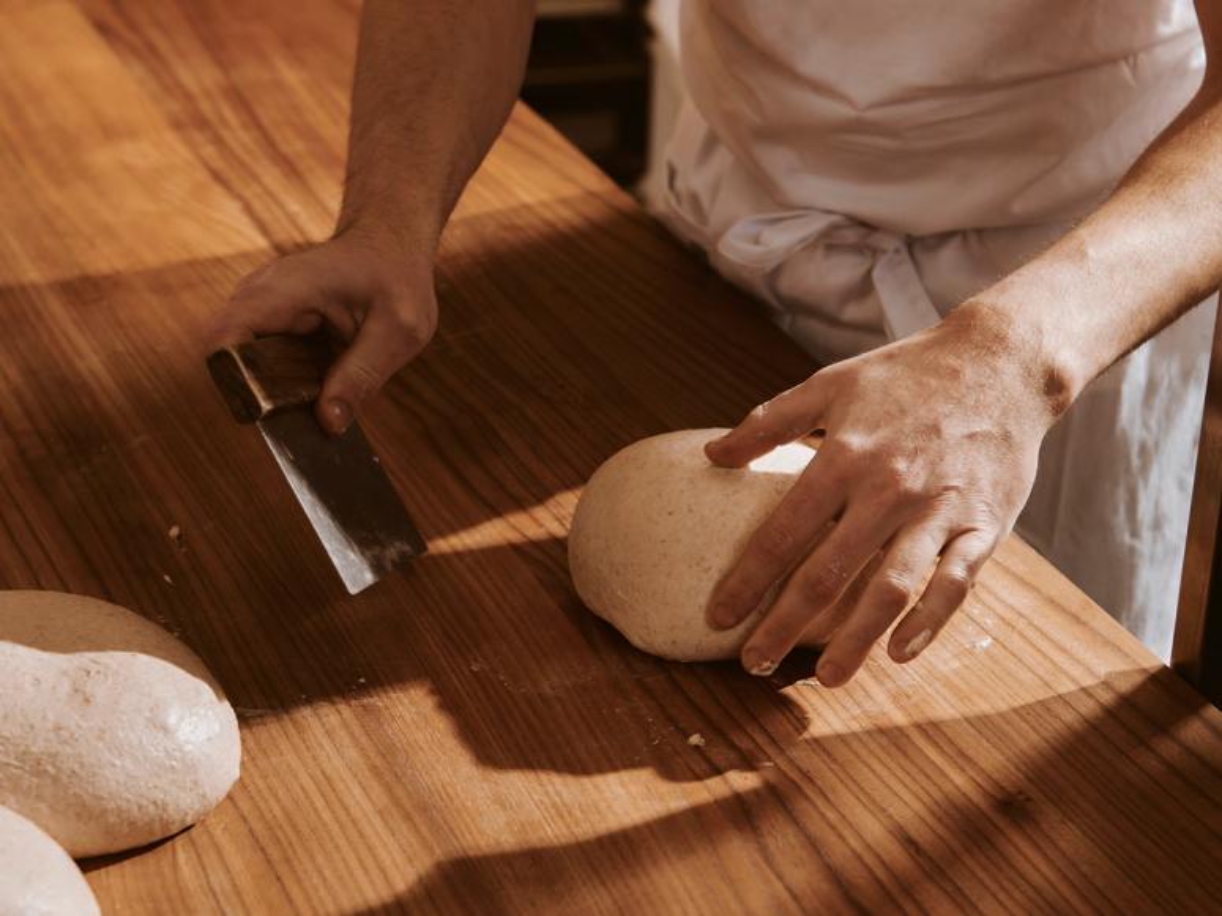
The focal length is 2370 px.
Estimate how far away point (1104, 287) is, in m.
1.003
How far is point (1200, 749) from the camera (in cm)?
97.5
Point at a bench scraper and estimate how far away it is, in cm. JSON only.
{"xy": [319, 454], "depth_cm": 103.6}
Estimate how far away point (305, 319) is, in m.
1.088
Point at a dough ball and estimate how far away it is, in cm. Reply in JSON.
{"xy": [670, 539], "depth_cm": 102.2}
